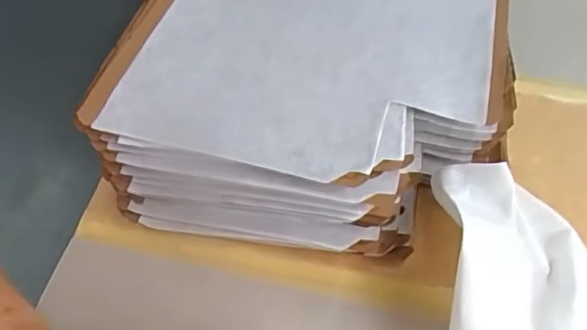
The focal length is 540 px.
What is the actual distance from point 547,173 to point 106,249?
268mm

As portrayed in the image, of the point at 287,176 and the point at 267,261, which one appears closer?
the point at 287,176

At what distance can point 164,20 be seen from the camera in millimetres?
299

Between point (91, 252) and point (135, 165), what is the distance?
8.1cm

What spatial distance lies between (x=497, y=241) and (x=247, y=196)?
119 mm

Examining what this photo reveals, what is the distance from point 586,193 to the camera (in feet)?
1.09

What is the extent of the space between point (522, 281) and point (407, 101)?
3.88 inches

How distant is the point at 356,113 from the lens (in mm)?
261

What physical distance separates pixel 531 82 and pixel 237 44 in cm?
21.5

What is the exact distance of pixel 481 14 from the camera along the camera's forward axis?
307 millimetres

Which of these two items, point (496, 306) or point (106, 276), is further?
point (106, 276)

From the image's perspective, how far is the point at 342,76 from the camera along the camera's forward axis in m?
0.28

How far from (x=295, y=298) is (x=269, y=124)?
9.7 centimetres

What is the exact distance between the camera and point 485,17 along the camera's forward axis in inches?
12.02

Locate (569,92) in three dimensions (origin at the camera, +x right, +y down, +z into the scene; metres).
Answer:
(0.190, -0.051, 0.370)

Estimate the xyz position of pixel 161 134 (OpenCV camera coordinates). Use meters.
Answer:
(-0.061, -0.014, 0.247)

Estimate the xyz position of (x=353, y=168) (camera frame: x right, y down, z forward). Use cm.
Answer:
(2.6, 0.1, 23.8)

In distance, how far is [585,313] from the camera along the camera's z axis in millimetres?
248

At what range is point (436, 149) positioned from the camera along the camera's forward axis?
295mm

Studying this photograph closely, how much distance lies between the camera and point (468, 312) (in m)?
0.23
